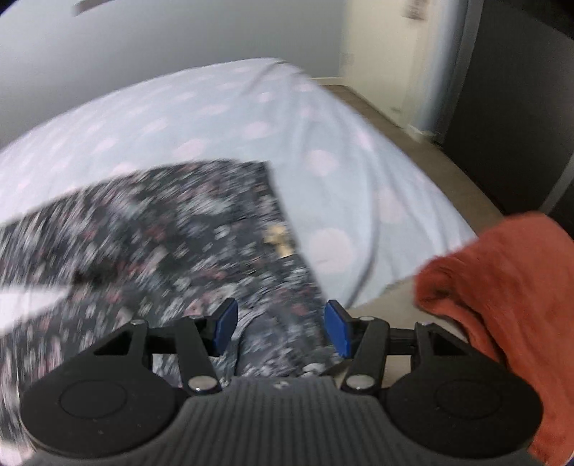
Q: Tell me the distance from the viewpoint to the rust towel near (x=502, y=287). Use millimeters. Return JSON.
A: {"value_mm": 170}
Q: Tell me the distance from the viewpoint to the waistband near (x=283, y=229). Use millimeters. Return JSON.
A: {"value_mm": 351}
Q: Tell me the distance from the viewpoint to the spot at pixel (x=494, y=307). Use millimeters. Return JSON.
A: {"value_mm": 170}
